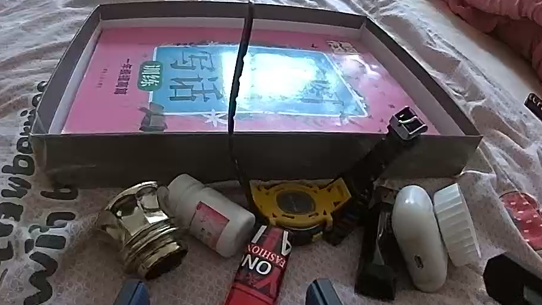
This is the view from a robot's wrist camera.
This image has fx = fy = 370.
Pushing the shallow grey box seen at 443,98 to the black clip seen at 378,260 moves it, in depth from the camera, closer
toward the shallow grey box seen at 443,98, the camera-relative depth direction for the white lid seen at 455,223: farther
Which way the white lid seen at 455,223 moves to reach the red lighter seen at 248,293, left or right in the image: left.
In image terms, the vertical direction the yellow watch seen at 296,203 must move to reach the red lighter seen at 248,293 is down.
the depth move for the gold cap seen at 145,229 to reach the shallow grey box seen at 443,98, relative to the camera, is farther
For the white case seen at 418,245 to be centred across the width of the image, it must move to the left.
